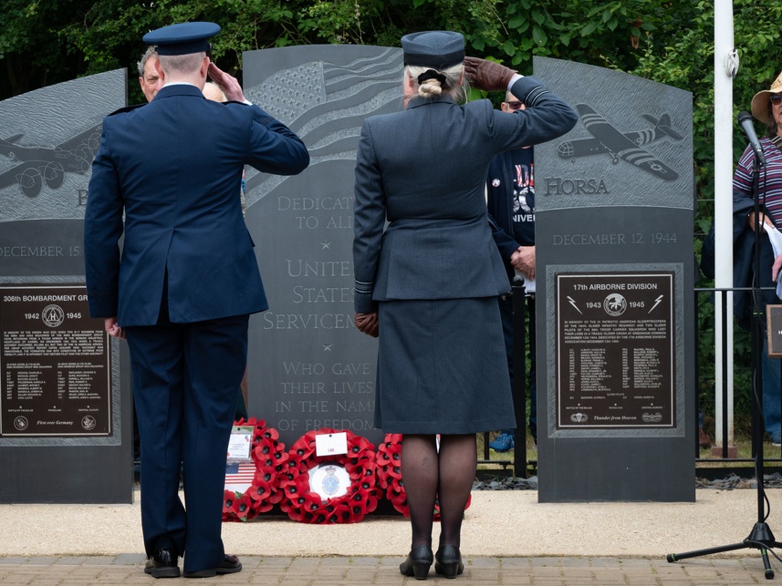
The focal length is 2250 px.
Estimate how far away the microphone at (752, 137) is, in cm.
904.4
